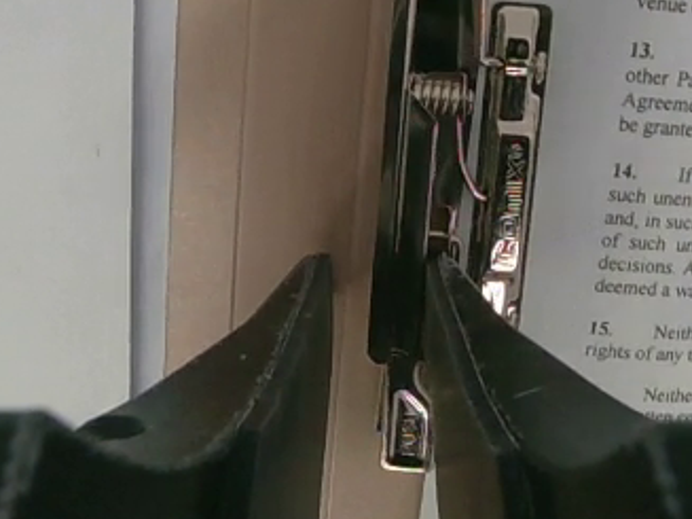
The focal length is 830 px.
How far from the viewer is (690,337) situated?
6.58 inches

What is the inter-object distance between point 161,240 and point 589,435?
0.332 feet

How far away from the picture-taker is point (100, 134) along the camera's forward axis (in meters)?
0.15

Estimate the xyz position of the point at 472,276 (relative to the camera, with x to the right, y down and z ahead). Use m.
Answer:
(0.023, 0.003, 0.150)

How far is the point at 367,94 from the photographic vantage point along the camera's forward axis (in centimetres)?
14.9

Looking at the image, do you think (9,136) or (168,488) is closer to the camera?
(168,488)

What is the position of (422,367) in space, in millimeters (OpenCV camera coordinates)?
(14, 19, 149)

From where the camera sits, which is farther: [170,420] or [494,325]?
[494,325]

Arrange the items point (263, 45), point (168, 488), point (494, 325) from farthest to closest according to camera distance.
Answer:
point (263, 45) > point (494, 325) > point (168, 488)

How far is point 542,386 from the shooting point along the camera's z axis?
0.09 metres

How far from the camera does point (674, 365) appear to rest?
169 millimetres

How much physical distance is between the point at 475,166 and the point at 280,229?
39 millimetres

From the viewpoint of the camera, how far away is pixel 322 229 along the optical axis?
15.7 cm

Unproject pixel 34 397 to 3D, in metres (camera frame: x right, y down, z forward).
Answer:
(-0.060, 0.026, 0.164)

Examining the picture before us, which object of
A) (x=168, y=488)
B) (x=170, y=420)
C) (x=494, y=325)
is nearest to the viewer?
(x=168, y=488)

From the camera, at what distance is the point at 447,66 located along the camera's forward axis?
13.9cm

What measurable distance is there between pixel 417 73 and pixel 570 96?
0.105 feet

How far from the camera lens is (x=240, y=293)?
160mm

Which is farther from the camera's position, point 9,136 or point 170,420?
point 9,136

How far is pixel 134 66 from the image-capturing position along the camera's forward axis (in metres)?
0.15

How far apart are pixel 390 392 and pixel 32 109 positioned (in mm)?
82

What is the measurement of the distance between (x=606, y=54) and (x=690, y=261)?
0.149ft

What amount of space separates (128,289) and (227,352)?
0.07m
